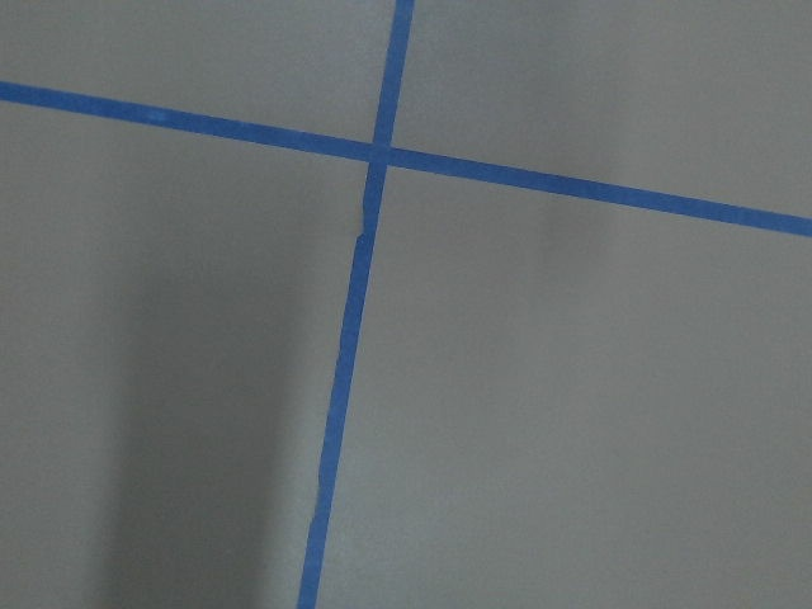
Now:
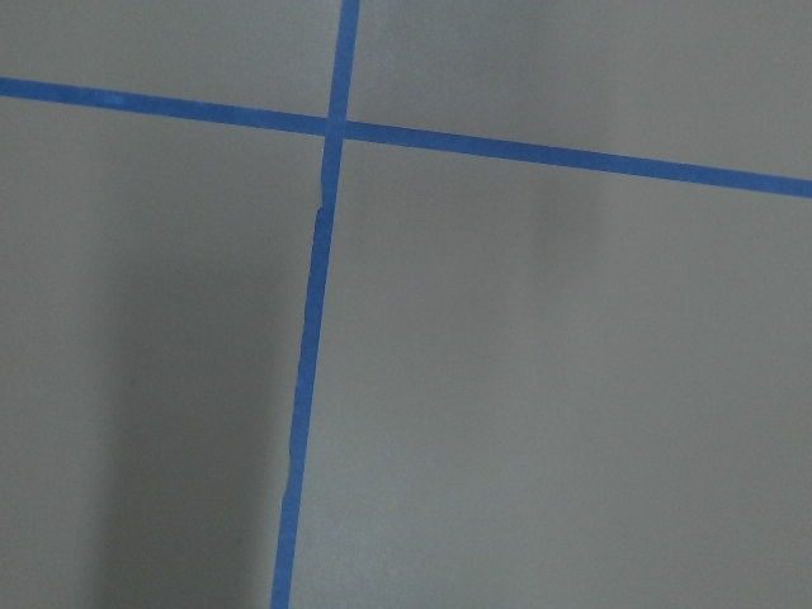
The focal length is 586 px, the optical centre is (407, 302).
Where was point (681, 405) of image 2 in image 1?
[716, 448]
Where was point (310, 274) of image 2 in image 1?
[347, 301]
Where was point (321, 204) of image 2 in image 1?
[361, 231]
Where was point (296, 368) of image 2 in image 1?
[328, 396]
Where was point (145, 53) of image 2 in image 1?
[189, 70]
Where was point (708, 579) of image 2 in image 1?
out of view
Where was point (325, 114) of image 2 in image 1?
[370, 140]
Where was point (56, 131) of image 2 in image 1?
[95, 145]
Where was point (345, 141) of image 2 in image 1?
[389, 168]
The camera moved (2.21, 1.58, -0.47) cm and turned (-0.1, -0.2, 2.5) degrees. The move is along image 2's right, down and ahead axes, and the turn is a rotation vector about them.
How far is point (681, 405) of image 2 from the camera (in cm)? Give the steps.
In image 1: (716, 448)
Lens distortion: small
With the camera's turn undone = (716, 448) rotated by (0.1, 0.2, -2.5) degrees = (725, 434)
Disparity in x = 725 − 681 = 44 px
Pixels from centre = 725 − 407 = 318 px
Depth = (focal length × move right − pixels from centre × move ahead) ÷ disparity = (586 × 2.21 − 318 × (-0.47)) ÷ 44 = (1295.06 − (-149.46)) ÷ 44 = 1444.52 ÷ 44 = 32.8 cm
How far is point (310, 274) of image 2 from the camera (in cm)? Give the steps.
In image 1: (347, 301)
Lens distortion: small
With the camera's turn undone = (347, 301) rotated by (0.1, 0.2, -2.5) degrees = (349, 303)
Disparity in x = 349 − 310 = 39 px
Pixels from centre = 349 − 407 = -58 px
Depth = (focal length × move right − pixels from centre × move ahead) ÷ disparity = (586 × 2.21 − (-58) × (-0.47)) ÷ 39 = (1295.06 − 27.26) ÷ 39 = 1267.8 ÷ 39 = 32.5 cm
